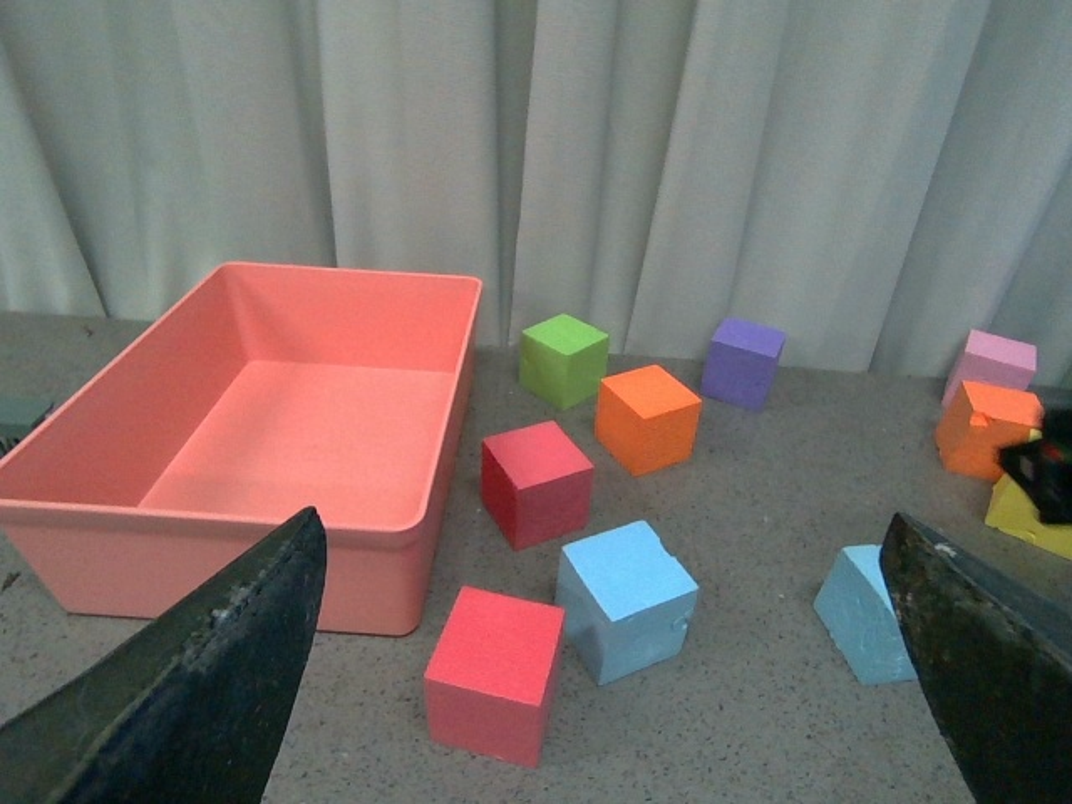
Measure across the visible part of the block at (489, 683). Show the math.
True span ≈ 8.0 cm
Endpoints: (474, 752), (509, 597)
Apparent span = √((509 − 474)² + (752 − 597)²) = 159 px
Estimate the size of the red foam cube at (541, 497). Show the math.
True span ≈ 8.0 cm
Endpoints: (522, 429), (553, 537)
Apparent span = √((553 − 522)² + (537 − 429)²) = 112 px
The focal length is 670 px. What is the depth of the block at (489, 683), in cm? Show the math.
Depth = focal length × true span / apparent span = 670 × 8.0 / 159 = 33.7 cm
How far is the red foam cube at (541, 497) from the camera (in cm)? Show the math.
Depth = focal length × true span / apparent span = 670 × 8.0 / 112 = 47.9 cm
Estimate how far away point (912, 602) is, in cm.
9.1
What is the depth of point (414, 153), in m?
0.61
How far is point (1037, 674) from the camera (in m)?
0.07
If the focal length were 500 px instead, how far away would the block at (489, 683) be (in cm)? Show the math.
Depth = focal length × true span / apparent span = 500 × 8.0 / 159 = 25.2 cm
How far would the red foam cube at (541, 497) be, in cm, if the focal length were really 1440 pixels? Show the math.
Depth = focal length × true span / apparent span = 1440 × 8.0 / 112 = 102.9 cm
